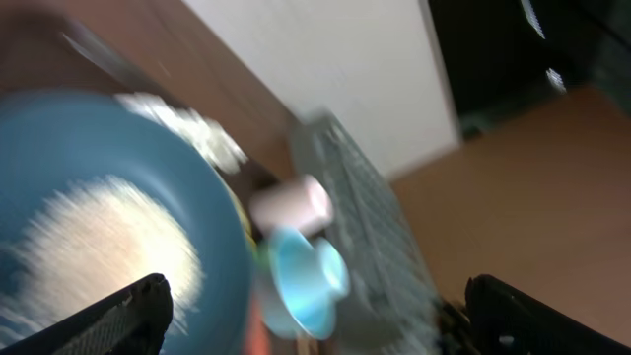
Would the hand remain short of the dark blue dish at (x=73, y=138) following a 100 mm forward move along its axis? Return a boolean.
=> true
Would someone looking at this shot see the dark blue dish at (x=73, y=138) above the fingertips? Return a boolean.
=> true
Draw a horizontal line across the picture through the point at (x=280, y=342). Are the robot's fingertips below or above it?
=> above
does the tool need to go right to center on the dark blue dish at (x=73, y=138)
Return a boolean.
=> false
